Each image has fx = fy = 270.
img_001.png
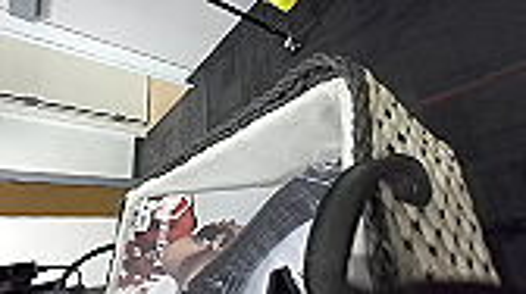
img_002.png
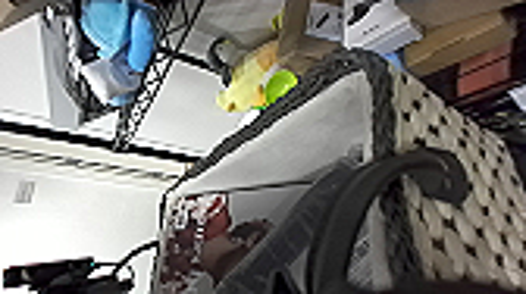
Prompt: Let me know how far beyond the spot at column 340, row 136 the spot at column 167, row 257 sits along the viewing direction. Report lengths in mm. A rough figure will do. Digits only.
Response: 160

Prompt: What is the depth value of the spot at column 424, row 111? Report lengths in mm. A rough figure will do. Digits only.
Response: 168

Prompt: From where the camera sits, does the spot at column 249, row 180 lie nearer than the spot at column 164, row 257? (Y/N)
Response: Y

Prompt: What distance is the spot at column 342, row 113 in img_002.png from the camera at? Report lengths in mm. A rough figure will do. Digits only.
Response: 215

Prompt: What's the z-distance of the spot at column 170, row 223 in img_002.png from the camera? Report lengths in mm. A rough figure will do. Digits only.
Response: 402

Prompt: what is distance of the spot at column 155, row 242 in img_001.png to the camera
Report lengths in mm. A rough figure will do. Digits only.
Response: 349

